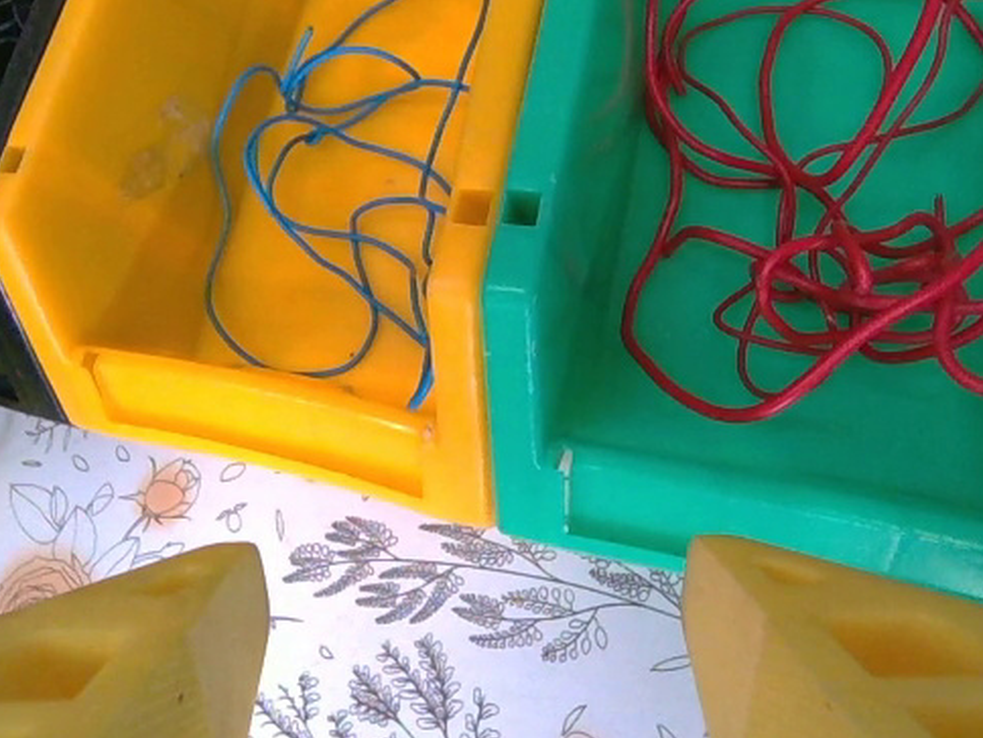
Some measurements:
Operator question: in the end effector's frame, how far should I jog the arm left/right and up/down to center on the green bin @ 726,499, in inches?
Shift 1.9 inches right and 1.2 inches down.
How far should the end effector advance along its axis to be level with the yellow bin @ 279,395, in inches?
Approximately 3.3 inches.
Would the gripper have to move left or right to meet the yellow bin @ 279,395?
Left!
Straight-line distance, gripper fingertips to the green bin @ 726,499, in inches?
My estimate: 2.9 inches.
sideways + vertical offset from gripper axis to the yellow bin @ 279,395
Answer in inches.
You'd move 1.7 inches left and 1.2 inches down.
